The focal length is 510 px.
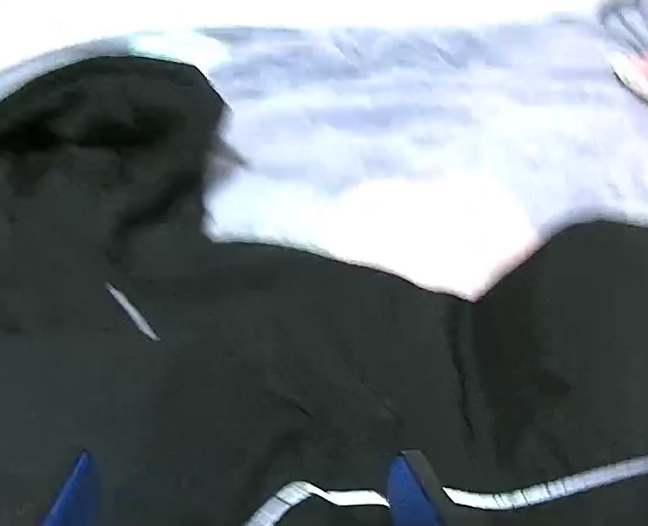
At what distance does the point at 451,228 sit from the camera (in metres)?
0.373

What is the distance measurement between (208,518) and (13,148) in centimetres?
41.8

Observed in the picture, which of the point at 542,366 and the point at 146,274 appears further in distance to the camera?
the point at 146,274

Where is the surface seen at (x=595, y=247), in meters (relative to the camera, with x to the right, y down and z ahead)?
(0.148, -0.012, 0.246)

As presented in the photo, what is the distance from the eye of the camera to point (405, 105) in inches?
21.27

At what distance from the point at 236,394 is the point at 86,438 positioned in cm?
7.6

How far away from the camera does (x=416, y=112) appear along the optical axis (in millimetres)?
526

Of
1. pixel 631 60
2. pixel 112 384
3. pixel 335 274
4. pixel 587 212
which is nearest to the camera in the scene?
pixel 112 384

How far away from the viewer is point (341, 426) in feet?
0.714

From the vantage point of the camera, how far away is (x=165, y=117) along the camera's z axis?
423mm

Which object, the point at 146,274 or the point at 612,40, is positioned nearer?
the point at 146,274

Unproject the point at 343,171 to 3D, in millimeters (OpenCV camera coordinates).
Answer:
(19, -81, 444)

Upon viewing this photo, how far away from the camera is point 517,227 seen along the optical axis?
370 mm

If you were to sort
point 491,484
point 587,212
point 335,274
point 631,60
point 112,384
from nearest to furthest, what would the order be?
point 491,484 → point 112,384 → point 335,274 → point 587,212 → point 631,60

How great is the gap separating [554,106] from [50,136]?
552 millimetres

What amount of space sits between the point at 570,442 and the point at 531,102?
1.501ft

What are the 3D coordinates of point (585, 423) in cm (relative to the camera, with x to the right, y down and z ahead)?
(11.9, 6.5, 19.5)

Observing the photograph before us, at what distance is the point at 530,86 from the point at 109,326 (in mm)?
552

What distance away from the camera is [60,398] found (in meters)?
0.226

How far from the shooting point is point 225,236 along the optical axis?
0.376 meters

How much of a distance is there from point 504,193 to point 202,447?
0.318m

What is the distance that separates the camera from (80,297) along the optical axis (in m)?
0.291

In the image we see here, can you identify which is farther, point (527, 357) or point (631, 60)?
point (631, 60)
